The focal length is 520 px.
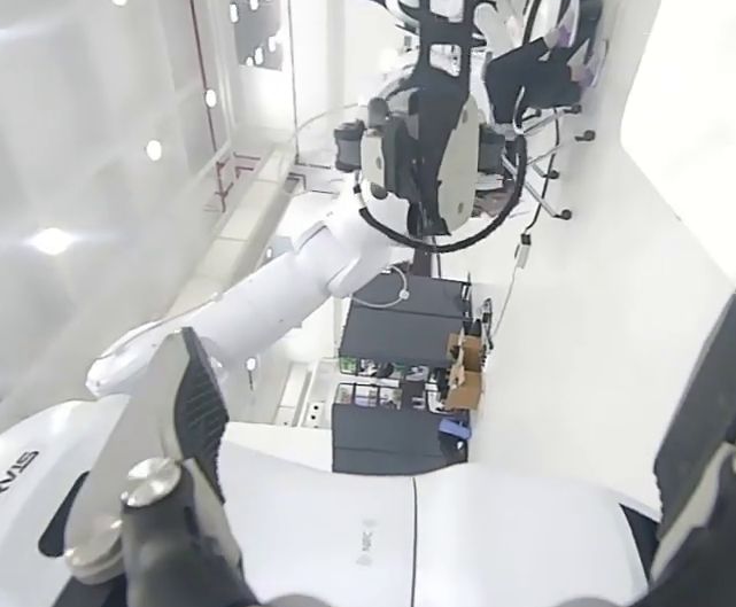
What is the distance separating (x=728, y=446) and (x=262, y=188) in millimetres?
7775

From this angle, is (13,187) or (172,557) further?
(13,187)

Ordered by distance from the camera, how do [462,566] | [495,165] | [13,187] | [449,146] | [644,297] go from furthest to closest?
[13,187] → [644,297] → [462,566] → [495,165] → [449,146]

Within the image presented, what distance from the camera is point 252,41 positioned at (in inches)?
283.03

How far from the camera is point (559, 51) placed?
8.821 feet

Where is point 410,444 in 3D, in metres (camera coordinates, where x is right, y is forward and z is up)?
(0.487, 5.312, -1.444)

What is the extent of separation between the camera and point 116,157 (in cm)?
592.2

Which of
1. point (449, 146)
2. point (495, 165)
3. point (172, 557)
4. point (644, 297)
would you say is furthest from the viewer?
point (644, 297)

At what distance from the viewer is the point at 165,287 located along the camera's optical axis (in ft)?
22.214

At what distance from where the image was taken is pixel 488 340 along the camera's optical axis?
4.908 meters

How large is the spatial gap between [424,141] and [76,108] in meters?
6.173

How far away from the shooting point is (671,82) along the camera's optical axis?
54.2 centimetres

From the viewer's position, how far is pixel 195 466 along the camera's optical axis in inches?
3.59

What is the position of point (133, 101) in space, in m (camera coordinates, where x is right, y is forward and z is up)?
(-2.488, 6.039, 2.234)

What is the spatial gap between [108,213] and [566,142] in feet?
15.896

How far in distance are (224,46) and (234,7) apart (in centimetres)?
51.2

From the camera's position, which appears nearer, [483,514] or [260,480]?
[483,514]

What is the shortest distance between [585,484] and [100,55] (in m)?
6.428

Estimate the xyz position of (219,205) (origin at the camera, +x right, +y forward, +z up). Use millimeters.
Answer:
(-1977, 7521, 1381)

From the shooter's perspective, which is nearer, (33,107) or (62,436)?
(62,436)

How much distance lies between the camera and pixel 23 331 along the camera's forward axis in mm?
5193

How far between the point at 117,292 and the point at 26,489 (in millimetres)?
6183

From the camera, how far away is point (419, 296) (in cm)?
537.3
